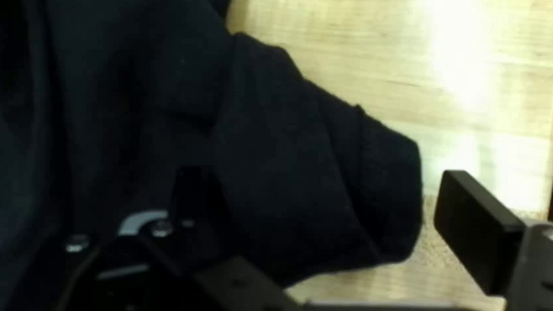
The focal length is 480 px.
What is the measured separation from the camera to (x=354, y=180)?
0.151 meters

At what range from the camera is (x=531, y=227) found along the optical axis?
0.130 metres

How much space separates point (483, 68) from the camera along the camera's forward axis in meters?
0.193

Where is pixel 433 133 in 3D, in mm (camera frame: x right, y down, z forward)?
(62, -9, 197)

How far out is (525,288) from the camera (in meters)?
0.097

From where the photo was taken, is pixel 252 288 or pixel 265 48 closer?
pixel 252 288

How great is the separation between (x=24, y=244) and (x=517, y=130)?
0.193 metres

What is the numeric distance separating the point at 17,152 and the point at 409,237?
14.5cm

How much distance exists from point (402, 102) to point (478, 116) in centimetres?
2.9

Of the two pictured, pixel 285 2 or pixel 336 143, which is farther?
pixel 285 2

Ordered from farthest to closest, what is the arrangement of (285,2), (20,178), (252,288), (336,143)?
1. (285,2)
2. (20,178)
3. (336,143)
4. (252,288)

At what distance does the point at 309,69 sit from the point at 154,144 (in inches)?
2.79

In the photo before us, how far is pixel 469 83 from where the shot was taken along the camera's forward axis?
0.194m

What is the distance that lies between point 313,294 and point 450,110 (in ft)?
0.302

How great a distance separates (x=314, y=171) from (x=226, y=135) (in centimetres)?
3.0

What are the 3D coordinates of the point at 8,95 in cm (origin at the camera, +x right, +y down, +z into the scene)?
(-9.9, -2.2, 17.0)

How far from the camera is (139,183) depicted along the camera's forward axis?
0.180 metres

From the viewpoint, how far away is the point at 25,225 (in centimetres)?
17.4

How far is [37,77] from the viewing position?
165 mm

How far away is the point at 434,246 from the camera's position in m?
0.200

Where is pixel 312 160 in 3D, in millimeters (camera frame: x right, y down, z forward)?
(11, 2, 150)

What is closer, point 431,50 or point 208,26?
point 208,26

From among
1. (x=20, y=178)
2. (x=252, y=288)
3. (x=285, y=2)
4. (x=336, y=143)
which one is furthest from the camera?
(x=285, y=2)
